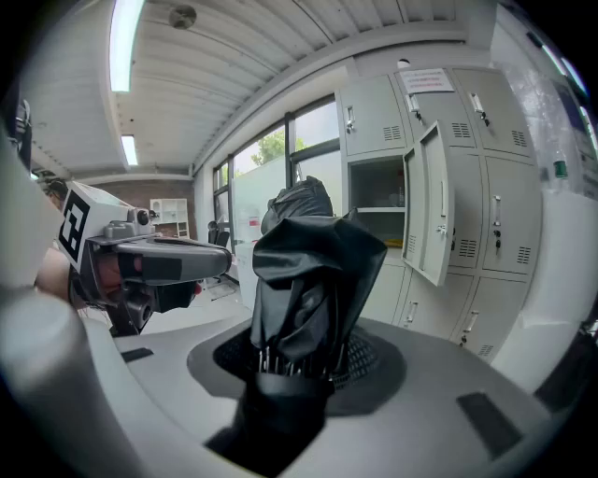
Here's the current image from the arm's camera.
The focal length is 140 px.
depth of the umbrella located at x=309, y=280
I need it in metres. 0.072
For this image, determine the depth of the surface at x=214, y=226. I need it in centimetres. 226.9
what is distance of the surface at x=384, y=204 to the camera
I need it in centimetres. 82.0
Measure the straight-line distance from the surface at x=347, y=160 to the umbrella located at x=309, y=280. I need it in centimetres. 67.6
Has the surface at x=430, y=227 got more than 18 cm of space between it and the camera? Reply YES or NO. YES.
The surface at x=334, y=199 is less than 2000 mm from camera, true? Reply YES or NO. YES.
